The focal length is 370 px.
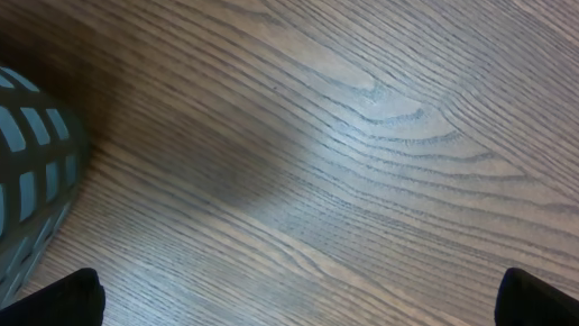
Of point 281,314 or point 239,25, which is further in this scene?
point 281,314

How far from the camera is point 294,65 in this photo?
23.7cm

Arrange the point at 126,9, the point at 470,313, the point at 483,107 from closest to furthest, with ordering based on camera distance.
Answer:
the point at 126,9
the point at 483,107
the point at 470,313

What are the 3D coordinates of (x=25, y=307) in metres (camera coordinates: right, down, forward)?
(-0.050, 0.027, 0.067)

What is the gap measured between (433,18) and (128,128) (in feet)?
0.70

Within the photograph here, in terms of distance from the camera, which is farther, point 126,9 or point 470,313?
point 470,313

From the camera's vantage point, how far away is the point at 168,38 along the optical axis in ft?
0.74

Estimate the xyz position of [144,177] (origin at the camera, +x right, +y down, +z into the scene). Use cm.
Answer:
(-9.7, 0.9, 24.1)

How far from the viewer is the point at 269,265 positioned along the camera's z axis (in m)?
0.26

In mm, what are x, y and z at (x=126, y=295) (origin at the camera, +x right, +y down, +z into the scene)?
(-116, 94, 255)

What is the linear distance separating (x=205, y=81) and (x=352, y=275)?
0.563 feet

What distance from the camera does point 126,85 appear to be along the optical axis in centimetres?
22.9

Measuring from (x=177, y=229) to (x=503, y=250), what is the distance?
0.786 ft

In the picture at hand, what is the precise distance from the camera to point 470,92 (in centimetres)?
25.1

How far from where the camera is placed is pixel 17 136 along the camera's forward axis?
0.452ft

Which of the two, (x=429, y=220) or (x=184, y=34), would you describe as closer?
(x=184, y=34)

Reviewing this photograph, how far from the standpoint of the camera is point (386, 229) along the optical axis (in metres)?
0.26

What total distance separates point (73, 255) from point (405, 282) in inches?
9.38

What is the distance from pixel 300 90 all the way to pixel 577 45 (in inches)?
7.61

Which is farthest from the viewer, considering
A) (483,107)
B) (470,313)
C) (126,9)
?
(470,313)

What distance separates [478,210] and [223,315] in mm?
201

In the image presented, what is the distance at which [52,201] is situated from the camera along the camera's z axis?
16.5 centimetres

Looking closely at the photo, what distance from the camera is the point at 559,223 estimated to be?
0.28m
